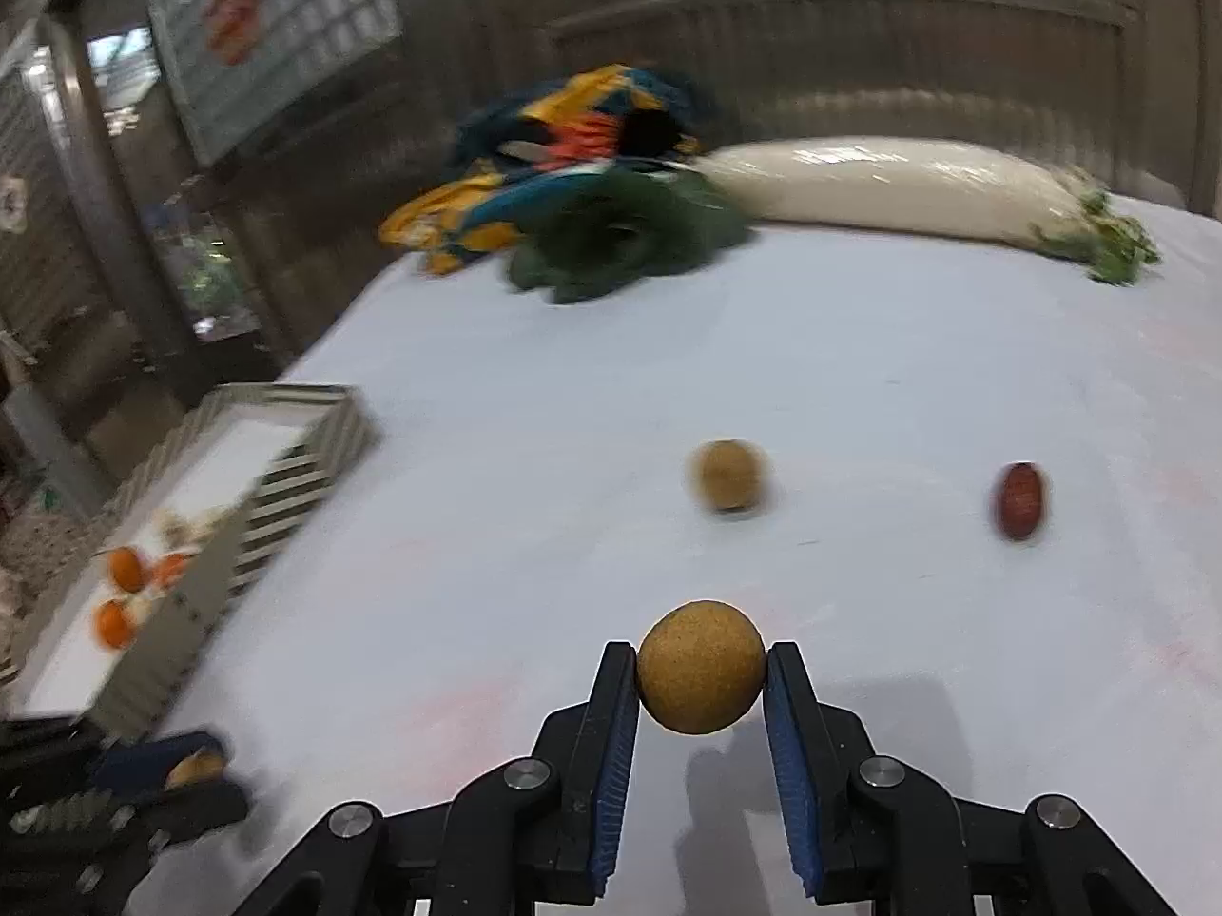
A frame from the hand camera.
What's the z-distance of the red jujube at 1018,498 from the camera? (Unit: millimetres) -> 171
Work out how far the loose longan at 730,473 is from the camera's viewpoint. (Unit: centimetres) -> 20
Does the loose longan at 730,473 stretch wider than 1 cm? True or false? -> True.
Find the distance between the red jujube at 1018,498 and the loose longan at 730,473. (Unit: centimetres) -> 10
